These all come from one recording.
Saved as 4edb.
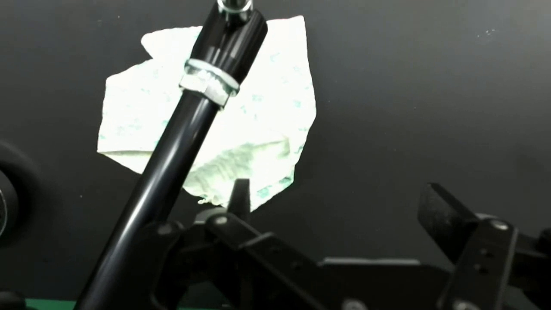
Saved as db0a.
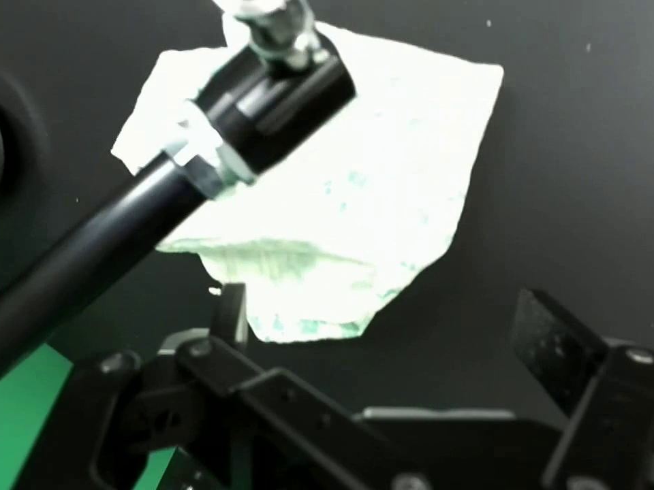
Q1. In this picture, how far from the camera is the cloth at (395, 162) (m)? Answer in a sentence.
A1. The distance between the lens and the cloth at (395, 162) is 0.25m.

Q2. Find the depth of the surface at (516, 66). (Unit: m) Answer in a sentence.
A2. Seen from the camera, the surface at (516, 66) lies at a depth of 0.25m.

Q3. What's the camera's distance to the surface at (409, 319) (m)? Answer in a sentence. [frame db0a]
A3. In camera coordinates, the surface at (409, 319) has a depth of 0.30m.

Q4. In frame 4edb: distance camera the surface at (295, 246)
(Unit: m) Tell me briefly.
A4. The camera is separated from the surface at (295, 246) by 0.36m.

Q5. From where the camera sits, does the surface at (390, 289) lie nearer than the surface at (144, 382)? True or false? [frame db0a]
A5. false

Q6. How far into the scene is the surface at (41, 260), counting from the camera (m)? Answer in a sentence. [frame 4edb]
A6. Relative to the camera, the surface at (41, 260) sits at a depth of 0.34m.

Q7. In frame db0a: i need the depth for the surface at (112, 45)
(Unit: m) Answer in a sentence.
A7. The distance between the lens and the surface at (112, 45) is 0.31m.

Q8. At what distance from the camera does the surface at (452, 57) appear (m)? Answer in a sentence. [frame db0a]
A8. Looking through the camera, the surface at (452, 57) is about 0.25m away.

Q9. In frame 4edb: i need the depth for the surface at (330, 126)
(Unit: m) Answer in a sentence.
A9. Relative to the camera, the surface at (330, 126) sits at a depth of 0.32m.

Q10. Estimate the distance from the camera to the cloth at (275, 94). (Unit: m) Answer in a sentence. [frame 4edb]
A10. The photo places the cloth at (275, 94) at a depth of 0.29m.

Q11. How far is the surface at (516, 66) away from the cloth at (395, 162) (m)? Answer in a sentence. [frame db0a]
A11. The Euclidean distance from the surface at (516, 66) to the cloth at (395, 162) measures 0.07m.

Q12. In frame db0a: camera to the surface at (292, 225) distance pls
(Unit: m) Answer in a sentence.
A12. The distance between the lens and the surface at (292, 225) is 0.26m.

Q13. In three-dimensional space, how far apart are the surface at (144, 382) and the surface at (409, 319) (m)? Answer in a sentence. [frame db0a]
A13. The distance separating the surface at (144, 382) and the surface at (409, 319) is roughly 0.21m.

